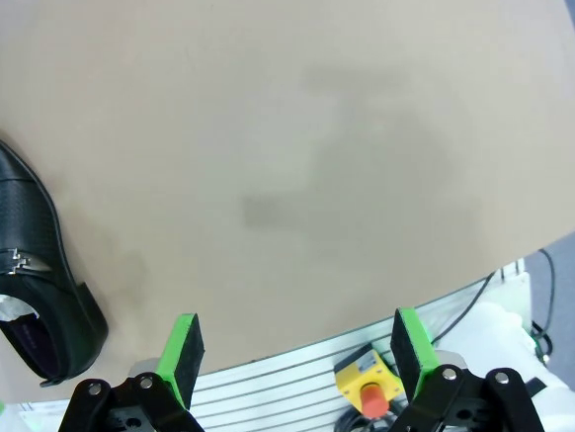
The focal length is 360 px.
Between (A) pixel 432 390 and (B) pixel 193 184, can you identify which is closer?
(A) pixel 432 390

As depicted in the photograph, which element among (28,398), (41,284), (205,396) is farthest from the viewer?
(205,396)

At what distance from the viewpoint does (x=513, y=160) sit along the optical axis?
30.9cm

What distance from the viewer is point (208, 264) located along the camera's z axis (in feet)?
1.088

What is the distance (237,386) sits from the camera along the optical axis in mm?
535

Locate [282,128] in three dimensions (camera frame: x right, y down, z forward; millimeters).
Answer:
(-5, -75, 301)

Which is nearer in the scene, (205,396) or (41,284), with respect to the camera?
(41,284)

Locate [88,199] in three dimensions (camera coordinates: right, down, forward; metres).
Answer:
(-0.195, -0.016, 0.314)

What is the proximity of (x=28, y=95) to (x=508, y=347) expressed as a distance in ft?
2.127

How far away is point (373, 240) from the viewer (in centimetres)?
32.8

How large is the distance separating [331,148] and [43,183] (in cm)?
29.0

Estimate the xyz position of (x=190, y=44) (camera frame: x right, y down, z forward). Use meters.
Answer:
(-0.085, -0.149, 0.281)

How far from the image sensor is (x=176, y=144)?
0.303 m

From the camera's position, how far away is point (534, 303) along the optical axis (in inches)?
53.41

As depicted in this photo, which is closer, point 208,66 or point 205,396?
point 208,66

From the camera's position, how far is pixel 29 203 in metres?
0.284

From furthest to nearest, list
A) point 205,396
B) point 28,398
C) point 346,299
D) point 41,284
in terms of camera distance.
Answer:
point 205,396, point 28,398, point 346,299, point 41,284

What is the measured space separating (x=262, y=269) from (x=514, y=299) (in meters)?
0.425

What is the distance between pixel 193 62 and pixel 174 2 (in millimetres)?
63

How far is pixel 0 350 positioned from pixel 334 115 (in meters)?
0.531

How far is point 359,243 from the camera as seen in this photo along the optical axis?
0.328m

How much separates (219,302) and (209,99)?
0.191m

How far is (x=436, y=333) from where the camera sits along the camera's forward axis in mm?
487
